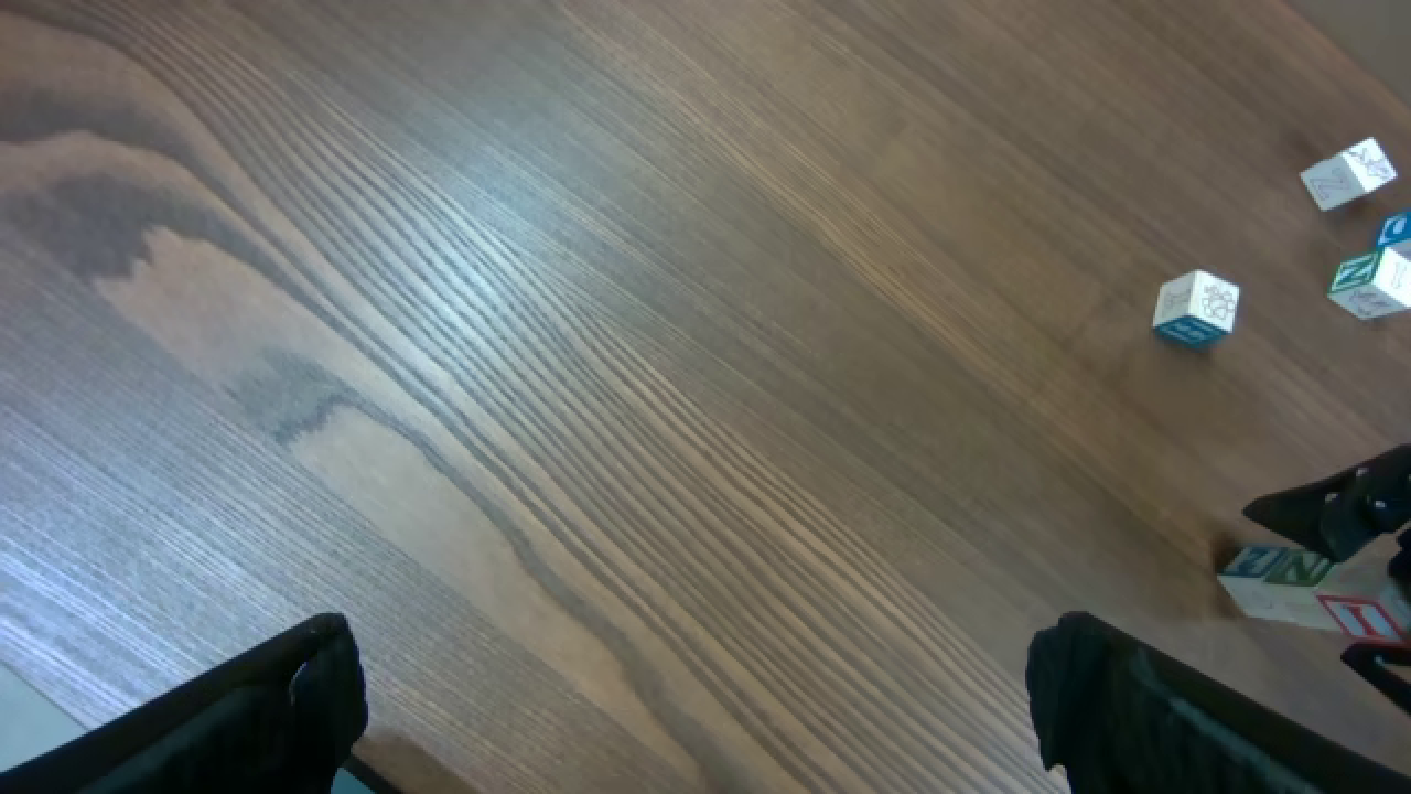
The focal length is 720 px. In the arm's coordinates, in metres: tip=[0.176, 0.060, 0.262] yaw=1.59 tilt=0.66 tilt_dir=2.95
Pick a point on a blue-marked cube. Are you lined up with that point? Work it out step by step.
Blue-marked cube: at (1198, 301)
Going straight down, the gripper lands at: (620, 563)
Offset right in the image ≈ 0.330 m
Offset up in the image ≈ 0.150 m
Image right, in the arm's axes = (cos(yaw), sin(yaw)) = (cos(1.59), sin(1.59)) = (-0.019, 1.000)
Image up, in the arm's axes = (-sin(yaw), cos(yaw)) = (-1.000, -0.019)
Move = offset right · image right + offset up · image up = 0.330 · (-0.019, 1.000) + 0.150 · (-1.000, -0.019) = (-0.156, 0.327) m
Target = tip + move = (0.176, 0.060) + (-0.156, 0.327) = (0.020, 0.387) m
Length of the move = √((-0.156)² + 0.327²) = 0.362 m
Lined up (within 0.02 m)? 0.362 ≥ 0.02, so no
